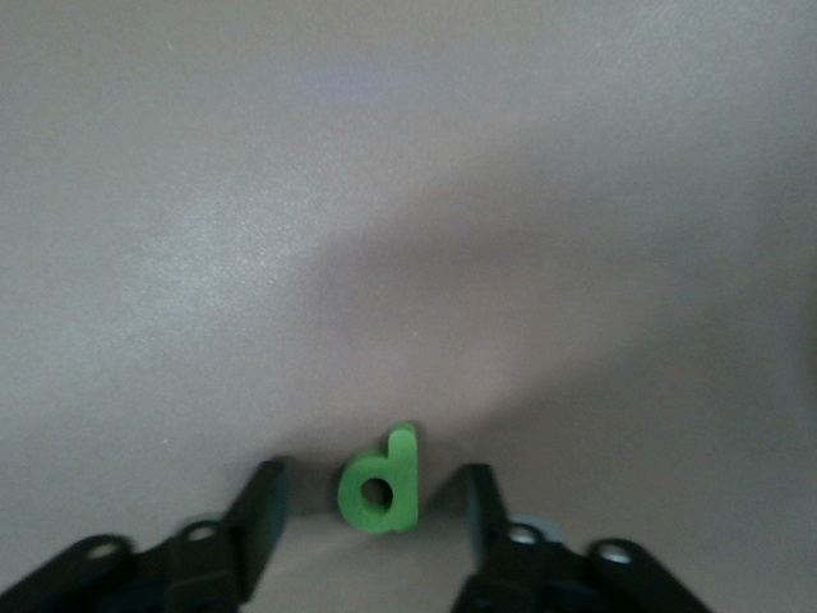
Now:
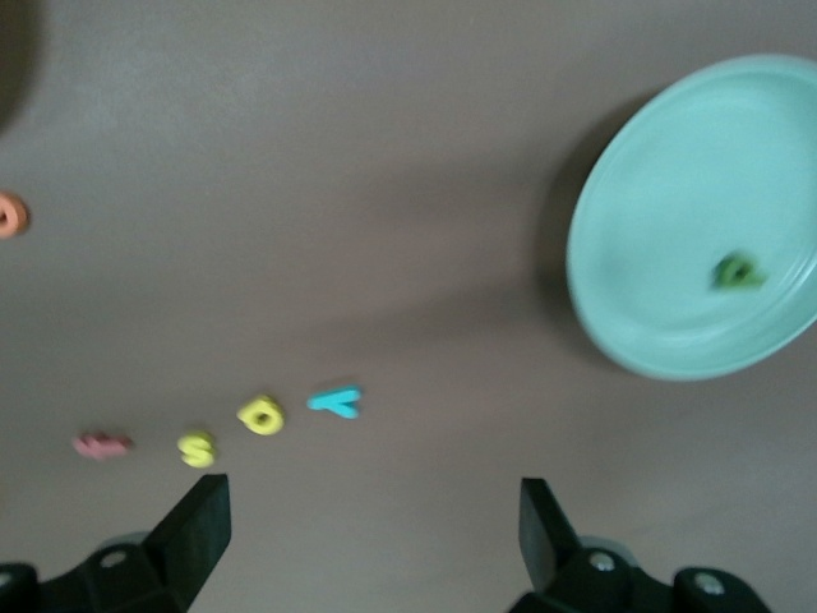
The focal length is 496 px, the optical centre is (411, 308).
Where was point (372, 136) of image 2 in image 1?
[450, 252]
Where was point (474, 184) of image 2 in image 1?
[679, 289]
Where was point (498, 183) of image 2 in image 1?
[729, 273]
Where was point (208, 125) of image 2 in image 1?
[148, 315]
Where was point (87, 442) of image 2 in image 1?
out of view
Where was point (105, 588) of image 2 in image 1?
on the gripper
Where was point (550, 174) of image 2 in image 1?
out of view
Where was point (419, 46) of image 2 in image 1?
[500, 63]
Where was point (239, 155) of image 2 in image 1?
[212, 353]
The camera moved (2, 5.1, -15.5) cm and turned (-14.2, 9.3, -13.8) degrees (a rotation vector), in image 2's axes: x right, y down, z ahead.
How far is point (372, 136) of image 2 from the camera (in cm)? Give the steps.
Same point in image 1: (450, 252)
Lens distortion: small
Without the rotation = (450, 252) rotated by (14.2, -9.3, 13.8) degrees = (398, 124)
Parallax in x = 398 - 372 = 26 px
Pixels from centre = 398 - 411 = -13 px
Depth = (focal length · move right - pixels from centre · move ahead) / parallax = (496 · 2 - (-13) · (-15.5)) / 26 = (992 - 201.5) / 26 = 790.5 / 26 = 30.4 cm
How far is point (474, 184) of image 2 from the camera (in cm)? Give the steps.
Same point in image 1: (679, 289)
Lens distortion: small
Without the rotation = (679, 289) rotated by (14.2, -9.3, 13.8) degrees = (599, 222)
Parallax in x = 599 - 474 = 125 px
Pixels from centre = 599 - 411 = 188 px
Depth = (focal length · move right - pixels from centre · move ahead) / parallax = (496 · 2 - 188 · (-15.5)) / 125 = (992 - (-2914)) / 125 = 3906 / 125 = 31.2 cm
